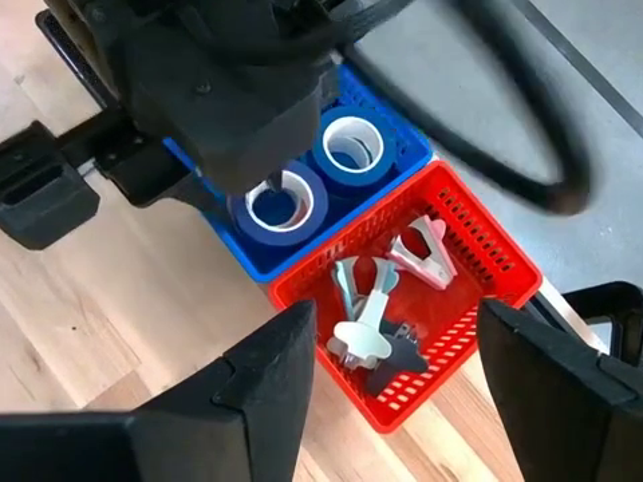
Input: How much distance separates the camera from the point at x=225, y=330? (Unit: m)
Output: About 0.31 m
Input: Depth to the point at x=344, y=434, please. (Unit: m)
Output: About 0.30 m
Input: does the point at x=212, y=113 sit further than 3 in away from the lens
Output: Yep
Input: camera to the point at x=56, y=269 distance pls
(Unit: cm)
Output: About 31 cm
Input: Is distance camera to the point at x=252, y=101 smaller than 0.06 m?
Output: Nope
